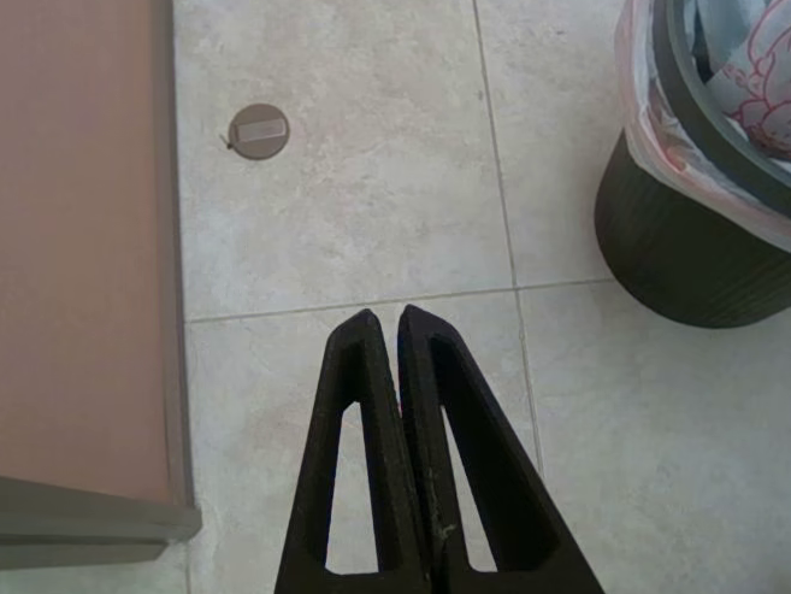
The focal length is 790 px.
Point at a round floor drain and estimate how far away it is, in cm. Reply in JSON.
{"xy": [259, 127], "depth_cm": 76.4}
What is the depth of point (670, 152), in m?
0.437
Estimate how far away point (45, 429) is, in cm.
41.3
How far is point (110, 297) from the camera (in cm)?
54.2
